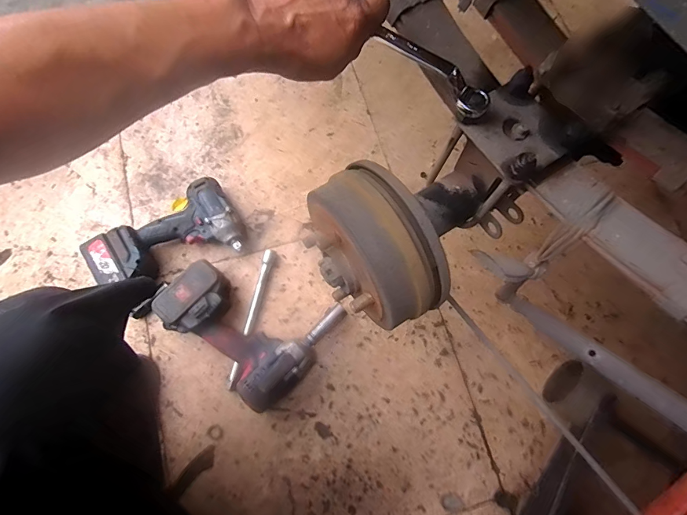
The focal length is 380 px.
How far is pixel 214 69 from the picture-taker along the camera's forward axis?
264mm

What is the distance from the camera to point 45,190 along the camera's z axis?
725 mm

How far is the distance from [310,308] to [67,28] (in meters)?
0.512

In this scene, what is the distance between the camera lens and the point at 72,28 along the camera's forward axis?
0.685ft

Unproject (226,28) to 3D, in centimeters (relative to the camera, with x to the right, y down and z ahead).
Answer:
(-7.7, -15.2, 25.3)

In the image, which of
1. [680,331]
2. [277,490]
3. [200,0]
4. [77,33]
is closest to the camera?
[77,33]

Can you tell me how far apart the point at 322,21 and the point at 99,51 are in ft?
0.499

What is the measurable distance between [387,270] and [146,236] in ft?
1.610

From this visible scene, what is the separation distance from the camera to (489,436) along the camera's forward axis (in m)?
0.621

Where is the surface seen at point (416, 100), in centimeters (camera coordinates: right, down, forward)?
(15.1, -32.2, 78.6)

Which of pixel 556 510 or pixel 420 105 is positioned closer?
pixel 556 510

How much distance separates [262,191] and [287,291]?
20.2 centimetres

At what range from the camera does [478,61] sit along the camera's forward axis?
36.0 centimetres

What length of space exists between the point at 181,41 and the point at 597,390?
64.3cm

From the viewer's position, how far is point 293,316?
66.2 cm

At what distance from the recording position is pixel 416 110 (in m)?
0.779

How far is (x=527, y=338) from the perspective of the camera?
65.9 cm

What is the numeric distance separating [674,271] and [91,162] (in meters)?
0.889

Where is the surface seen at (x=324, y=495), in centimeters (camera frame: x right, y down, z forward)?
(-3.0, 36.8, 59.0)

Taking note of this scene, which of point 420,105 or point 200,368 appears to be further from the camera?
point 420,105

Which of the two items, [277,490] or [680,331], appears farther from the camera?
[680,331]

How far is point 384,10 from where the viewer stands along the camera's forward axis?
316mm

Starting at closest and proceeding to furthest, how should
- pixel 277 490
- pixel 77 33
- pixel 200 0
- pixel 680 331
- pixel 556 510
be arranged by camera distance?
pixel 77 33 < pixel 200 0 < pixel 556 510 < pixel 277 490 < pixel 680 331
